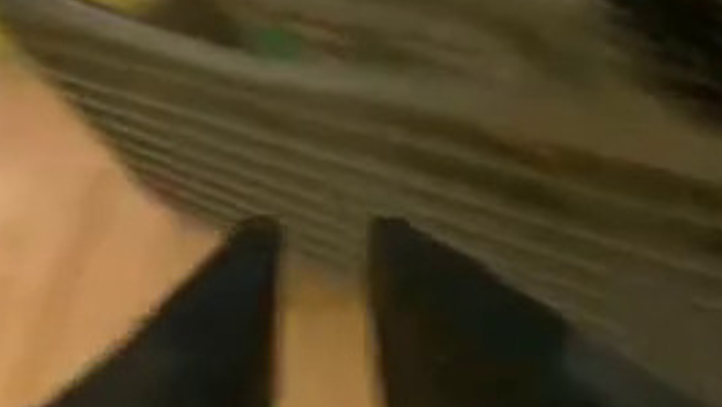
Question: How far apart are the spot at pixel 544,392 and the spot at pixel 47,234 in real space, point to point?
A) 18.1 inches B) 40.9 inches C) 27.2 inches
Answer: A

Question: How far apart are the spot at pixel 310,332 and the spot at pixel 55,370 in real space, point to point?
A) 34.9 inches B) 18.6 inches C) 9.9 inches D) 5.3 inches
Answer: D

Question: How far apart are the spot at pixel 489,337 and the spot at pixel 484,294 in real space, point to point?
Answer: 0.3 inches

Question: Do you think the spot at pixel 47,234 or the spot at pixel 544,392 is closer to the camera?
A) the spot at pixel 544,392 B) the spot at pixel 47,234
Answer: A

